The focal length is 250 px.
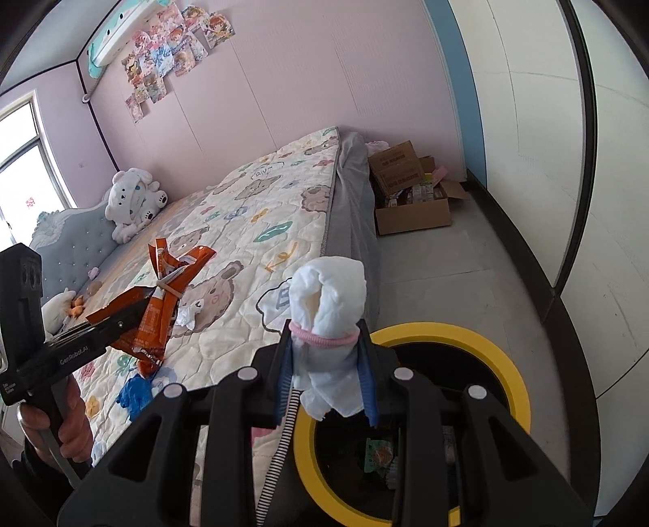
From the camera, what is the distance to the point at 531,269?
709mm

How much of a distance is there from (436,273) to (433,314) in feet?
0.766

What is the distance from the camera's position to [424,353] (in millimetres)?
309

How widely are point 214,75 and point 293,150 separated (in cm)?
85.1

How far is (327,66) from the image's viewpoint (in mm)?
1148

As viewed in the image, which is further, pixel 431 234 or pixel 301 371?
pixel 431 234

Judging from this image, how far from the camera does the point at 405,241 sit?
131.9 centimetres

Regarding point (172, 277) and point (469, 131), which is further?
point (469, 131)

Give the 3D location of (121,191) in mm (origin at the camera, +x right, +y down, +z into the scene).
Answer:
(-1769, -622, 1544)

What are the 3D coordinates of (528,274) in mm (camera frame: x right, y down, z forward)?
(804, 46, 747)

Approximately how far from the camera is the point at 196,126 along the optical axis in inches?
59.25

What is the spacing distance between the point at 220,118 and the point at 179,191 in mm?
836

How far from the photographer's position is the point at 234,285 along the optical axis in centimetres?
47.4

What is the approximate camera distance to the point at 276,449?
21.5 centimetres

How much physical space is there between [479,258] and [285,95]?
4.819ft

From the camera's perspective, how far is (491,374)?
0.237 m

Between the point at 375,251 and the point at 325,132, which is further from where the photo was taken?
the point at 325,132
